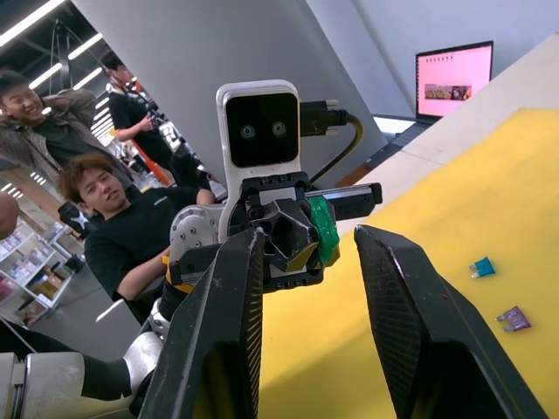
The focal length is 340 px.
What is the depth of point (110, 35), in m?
1.11
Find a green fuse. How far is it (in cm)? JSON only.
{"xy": [328, 239], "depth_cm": 12.3}
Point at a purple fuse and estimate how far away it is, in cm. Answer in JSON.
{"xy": [515, 318], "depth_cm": 26.6}
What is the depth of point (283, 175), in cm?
20.3
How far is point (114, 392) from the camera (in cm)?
30.2
